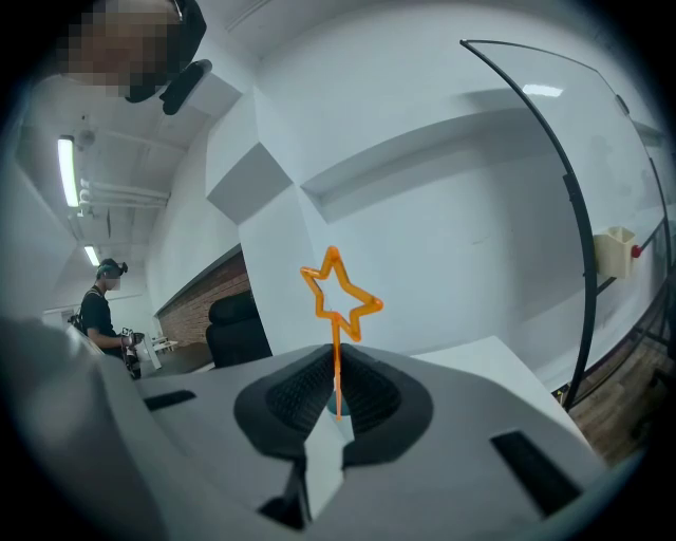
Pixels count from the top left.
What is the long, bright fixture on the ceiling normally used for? Lighting a room
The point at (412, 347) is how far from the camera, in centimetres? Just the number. 61.8
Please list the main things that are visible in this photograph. An orange star-shaped wand, a black-tipped gripper, a glass board with a dark frame, a black chair, ceiling lights and people are visible.
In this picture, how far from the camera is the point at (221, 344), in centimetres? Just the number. 80.4
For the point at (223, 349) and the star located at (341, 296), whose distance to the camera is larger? point at (223, 349)
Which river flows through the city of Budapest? The Danube flows through Budapest.
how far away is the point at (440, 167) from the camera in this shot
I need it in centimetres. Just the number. 51.3
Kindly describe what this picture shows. A wide-angle view of a white-walled room shows a gripper holding an orange star outline on a thin stick, with a person standing in the background at the left.
